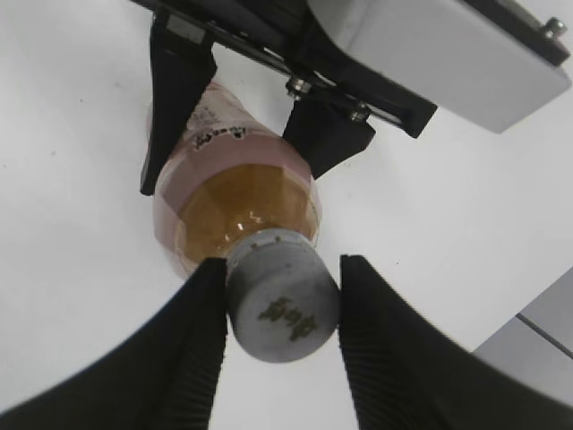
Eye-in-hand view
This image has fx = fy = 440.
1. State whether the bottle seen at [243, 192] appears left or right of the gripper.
left
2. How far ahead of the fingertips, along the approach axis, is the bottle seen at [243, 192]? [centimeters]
2.1
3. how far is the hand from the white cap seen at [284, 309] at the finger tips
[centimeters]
1.5
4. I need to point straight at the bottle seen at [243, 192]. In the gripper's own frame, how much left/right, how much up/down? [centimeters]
left by 1.2 / up by 2.1
